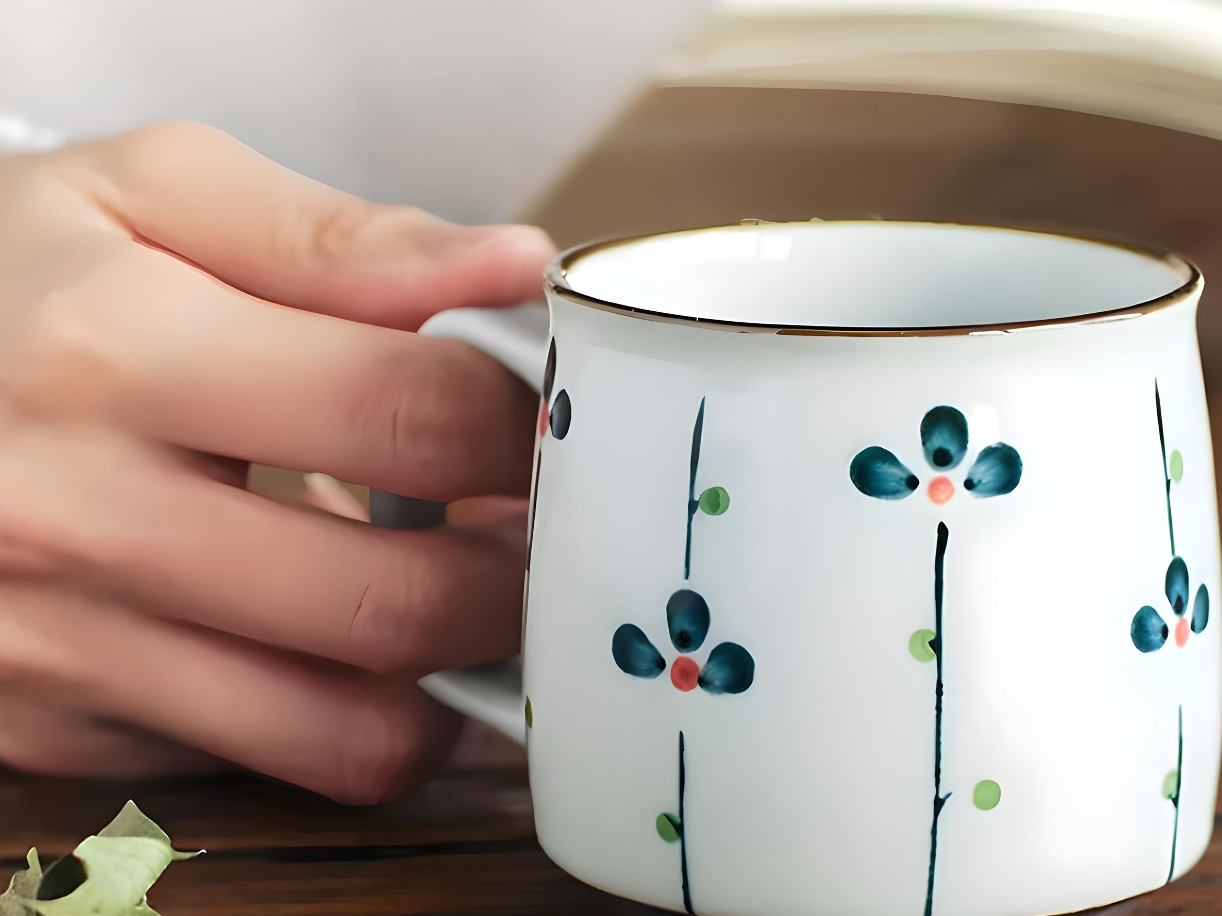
Q: If I'm looking through this camera, how far away is the white ceramic mug in metres? Reply in plain English.
A: Somewhere near 0.342 m.
Q: Of the spot at pixel column 693, row 818 and the spot at pixel column 199, row 456, which lies nearer to the camera? Reply in plain English.
A: The spot at pixel column 693, row 818 is in front.
Q: Any idea how far the white ceramic mug at column 870, row 577 is from the spot at pixel column 693, row 818 in metres? Reply in plain English.
A: 0.038 m
Q: Tell me the distance from the camera to the spot at pixel column 171, row 206. In metres, please. Reply in plain English.
A: 0.426 m or so.
